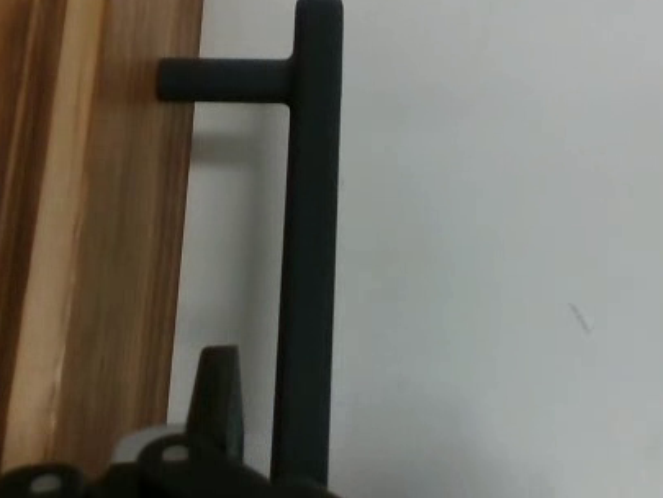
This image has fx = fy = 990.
<question>Which is the far one, point (549, 126) or point (308, 490)?</question>
<answer>point (549, 126)</answer>
<question>From the camera, how far is point (225, 7)? Measure in centimeters. Digits only.</question>
<answer>36</answer>
<question>Taking depth into account, what's the distance between point (609, 123) and point (308, 490)? Measure in centimeters. Digits only.</question>
<answer>25</answer>
